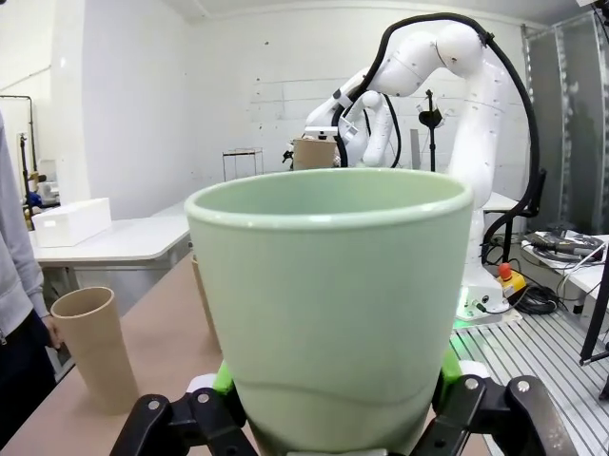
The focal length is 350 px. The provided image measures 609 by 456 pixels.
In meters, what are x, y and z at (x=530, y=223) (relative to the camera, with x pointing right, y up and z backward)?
(2.667, 0.139, -3.512)

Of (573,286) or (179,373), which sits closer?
(179,373)

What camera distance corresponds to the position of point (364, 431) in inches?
3.17

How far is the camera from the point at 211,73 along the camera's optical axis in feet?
10.796

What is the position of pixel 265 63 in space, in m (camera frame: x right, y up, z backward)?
(-0.429, 1.795, -3.274)

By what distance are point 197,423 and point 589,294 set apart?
3.122 ft

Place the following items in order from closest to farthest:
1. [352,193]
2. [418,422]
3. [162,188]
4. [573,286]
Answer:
[418,422], [352,193], [573,286], [162,188]

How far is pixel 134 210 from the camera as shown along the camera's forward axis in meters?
2.266

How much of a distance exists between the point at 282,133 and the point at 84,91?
7.166 feet

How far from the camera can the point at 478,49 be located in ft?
1.913

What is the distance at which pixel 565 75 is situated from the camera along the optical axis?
250.7 centimetres

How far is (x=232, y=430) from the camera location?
0.264 ft

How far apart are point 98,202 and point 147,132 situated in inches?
48.44

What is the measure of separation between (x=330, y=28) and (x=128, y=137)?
232.0cm

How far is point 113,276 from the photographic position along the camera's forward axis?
6.212 ft

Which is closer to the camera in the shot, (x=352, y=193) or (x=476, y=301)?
(x=352, y=193)

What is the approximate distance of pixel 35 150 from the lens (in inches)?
125.12

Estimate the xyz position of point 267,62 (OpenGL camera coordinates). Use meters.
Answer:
(-0.399, 1.804, -3.271)

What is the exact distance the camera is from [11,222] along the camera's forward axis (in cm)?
60.5

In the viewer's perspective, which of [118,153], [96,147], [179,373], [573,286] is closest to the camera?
[179,373]

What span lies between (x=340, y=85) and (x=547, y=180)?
250.0 centimetres

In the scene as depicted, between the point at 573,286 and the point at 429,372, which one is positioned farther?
the point at 573,286

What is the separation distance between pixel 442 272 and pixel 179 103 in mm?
3465
